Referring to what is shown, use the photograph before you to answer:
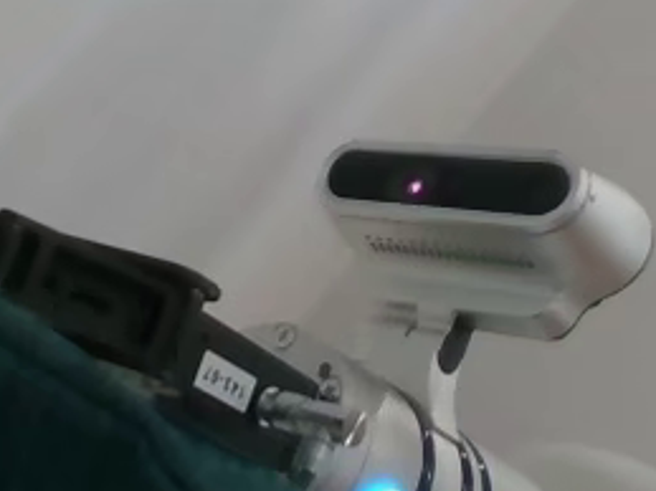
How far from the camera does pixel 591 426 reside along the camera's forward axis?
1863 millimetres

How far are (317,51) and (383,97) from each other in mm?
244

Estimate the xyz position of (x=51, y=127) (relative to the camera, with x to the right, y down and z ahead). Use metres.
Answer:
(-0.167, -0.072, 0.930)

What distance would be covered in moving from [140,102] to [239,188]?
0.31 metres

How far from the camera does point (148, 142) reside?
1076mm

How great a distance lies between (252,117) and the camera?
47.93 inches

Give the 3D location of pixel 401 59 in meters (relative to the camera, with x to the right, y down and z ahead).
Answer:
(0.067, -0.172, 1.449)

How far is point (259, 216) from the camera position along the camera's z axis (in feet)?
4.64

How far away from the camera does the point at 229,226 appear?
4.482 ft

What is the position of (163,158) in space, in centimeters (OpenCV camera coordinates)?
(-11.9, -6.4, 111.9)

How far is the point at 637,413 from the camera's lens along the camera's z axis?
186.2 cm

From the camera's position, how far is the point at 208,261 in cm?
138.4

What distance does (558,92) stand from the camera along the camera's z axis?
74.59 inches

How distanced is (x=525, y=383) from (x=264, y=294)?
40.3cm

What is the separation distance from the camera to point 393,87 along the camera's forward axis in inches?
58.94
